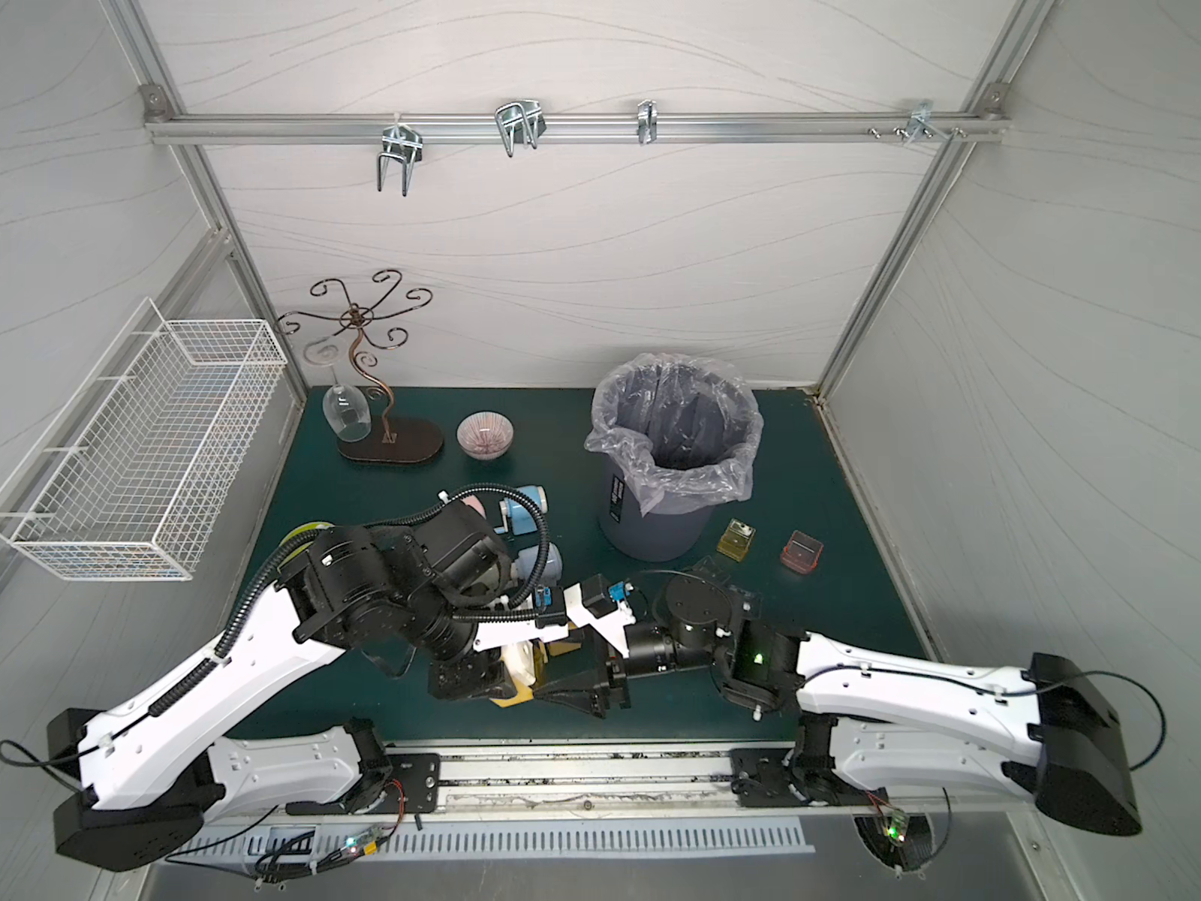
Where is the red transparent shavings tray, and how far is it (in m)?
(802, 553), 0.975 m
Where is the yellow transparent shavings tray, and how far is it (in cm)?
(736, 539), 99.5 cm
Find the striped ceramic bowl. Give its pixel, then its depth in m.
(484, 435), 1.135 m
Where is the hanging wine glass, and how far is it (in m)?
(346, 411), 0.914 m
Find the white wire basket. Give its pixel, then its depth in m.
(133, 477), 0.698 m
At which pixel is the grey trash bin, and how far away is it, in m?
(659, 536), 0.980 m
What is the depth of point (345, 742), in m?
0.638
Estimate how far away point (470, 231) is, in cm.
97.3
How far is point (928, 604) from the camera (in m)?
0.964
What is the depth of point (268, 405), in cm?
77.3
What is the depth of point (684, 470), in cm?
74.5
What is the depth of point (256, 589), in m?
0.403
